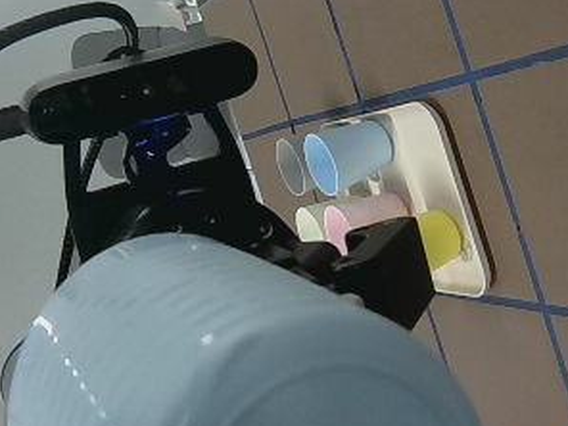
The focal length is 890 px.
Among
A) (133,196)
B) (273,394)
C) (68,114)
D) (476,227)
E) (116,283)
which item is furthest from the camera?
(476,227)

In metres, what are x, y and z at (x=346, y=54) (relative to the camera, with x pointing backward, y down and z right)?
(-1.068, -0.191, 0.075)

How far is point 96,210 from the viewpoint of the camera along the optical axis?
337mm

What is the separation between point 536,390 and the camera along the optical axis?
37.38 inches

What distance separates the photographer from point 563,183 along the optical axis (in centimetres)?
78.4

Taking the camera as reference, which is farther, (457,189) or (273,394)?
(457,189)

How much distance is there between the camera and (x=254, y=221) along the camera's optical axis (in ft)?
1.040

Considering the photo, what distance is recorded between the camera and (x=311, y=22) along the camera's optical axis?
1.116 meters

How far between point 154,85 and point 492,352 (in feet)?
2.517

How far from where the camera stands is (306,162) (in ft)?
3.652

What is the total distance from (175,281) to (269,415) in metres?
0.047

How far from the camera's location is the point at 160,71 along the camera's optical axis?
318 millimetres

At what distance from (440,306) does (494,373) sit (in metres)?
0.103

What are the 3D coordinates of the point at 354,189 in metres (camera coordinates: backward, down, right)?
(-1.163, -0.032, 0.091)

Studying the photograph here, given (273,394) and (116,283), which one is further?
(116,283)

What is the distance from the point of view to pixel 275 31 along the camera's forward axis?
1.236m

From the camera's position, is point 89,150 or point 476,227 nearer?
point 89,150

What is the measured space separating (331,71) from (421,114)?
0.671 ft

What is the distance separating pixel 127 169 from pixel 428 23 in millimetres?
615

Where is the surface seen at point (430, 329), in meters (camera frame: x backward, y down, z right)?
(-1.121, 0.143, 0.182)

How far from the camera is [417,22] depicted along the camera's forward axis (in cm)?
90.2

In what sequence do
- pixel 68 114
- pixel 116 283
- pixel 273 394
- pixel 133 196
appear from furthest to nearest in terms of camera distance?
pixel 133 196
pixel 68 114
pixel 116 283
pixel 273 394

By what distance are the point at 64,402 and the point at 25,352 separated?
3.9cm
